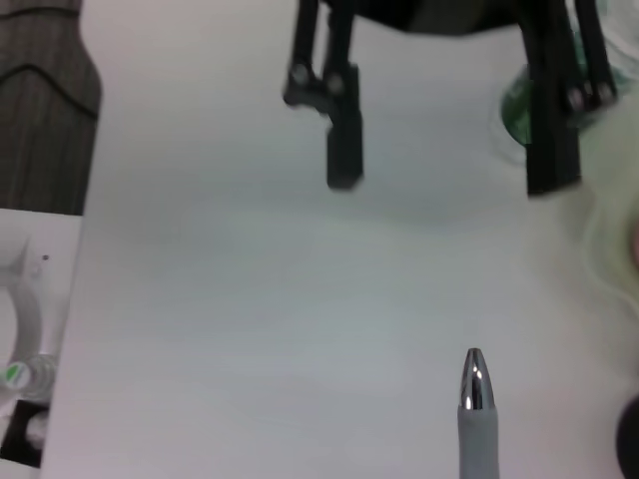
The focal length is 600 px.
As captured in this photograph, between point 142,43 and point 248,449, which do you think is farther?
point 142,43

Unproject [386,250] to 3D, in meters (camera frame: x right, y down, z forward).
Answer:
(0.042, 0.007, 0.420)

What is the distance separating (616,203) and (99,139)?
367mm

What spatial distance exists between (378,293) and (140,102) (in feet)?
0.711

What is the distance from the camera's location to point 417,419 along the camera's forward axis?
0.393m

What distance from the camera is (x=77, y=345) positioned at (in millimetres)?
390

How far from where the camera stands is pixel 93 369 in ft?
1.271

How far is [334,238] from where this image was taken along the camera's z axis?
41.9 centimetres

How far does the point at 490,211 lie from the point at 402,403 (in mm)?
149

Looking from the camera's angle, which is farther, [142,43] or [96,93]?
[96,93]

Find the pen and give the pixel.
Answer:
[474,410]

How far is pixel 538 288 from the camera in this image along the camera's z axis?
0.421 metres

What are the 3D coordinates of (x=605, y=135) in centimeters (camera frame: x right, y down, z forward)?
(18.7, -7.1, 40.8)

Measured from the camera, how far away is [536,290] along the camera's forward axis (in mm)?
420

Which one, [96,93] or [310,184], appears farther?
[96,93]

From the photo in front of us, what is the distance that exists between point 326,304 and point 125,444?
0.153m

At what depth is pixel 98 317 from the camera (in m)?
0.395

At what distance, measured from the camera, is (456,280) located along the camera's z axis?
41.8 cm
